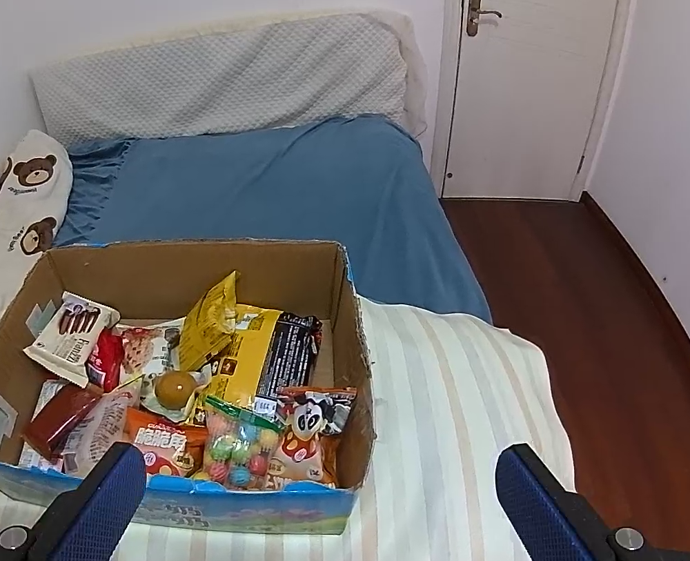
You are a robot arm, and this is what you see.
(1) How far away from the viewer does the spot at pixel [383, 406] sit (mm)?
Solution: 400 millimeters
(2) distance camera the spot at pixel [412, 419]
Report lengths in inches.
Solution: 15.3 inches
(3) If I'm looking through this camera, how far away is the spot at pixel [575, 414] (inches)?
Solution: 46.9 inches
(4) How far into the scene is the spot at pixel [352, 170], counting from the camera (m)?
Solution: 1.282 meters
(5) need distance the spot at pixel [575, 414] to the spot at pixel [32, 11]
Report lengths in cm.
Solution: 243.6 centimeters
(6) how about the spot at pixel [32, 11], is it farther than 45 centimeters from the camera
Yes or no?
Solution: yes
